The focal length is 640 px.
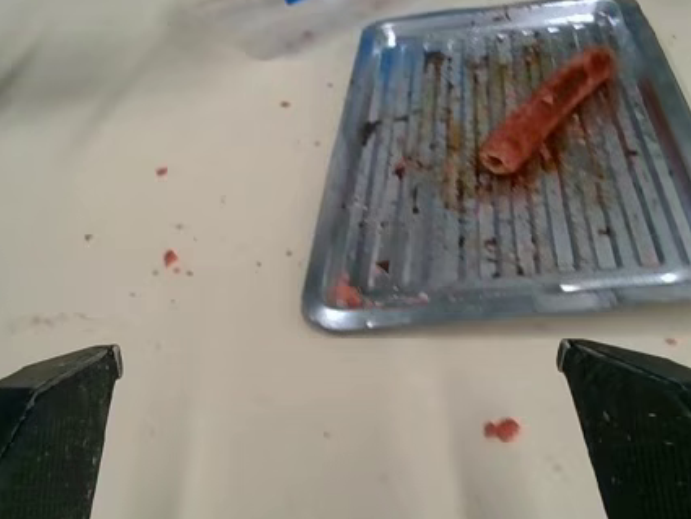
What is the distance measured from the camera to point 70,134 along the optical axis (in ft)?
1.181

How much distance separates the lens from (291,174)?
286 millimetres

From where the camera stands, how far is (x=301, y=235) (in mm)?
254

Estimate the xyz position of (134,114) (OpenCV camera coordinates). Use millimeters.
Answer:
(-119, -81, 362)

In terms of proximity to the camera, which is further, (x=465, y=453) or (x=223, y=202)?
(x=223, y=202)

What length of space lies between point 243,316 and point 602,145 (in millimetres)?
152

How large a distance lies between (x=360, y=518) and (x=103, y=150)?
254 mm

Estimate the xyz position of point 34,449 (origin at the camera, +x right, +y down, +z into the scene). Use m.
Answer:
(-0.035, 0.021, 0.068)

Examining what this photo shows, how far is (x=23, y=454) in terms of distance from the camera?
0.066m

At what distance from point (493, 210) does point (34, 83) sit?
0.338 meters

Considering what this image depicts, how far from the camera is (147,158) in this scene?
323mm

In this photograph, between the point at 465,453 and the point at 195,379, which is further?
the point at 195,379

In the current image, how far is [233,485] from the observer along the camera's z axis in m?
0.176

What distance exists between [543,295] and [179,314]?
0.415 feet

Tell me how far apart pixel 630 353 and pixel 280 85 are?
0.291 meters

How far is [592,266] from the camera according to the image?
21.0cm

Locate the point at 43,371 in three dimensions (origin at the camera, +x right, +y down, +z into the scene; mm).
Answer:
(-39, 14, 80)

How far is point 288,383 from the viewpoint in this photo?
0.199 meters

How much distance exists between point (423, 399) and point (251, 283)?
0.083 meters

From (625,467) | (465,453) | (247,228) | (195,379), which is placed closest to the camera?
(625,467)

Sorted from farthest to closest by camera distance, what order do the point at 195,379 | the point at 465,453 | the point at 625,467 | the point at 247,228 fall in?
1. the point at 247,228
2. the point at 195,379
3. the point at 465,453
4. the point at 625,467

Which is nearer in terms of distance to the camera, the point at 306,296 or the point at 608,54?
the point at 306,296

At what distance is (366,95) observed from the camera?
31.6 centimetres
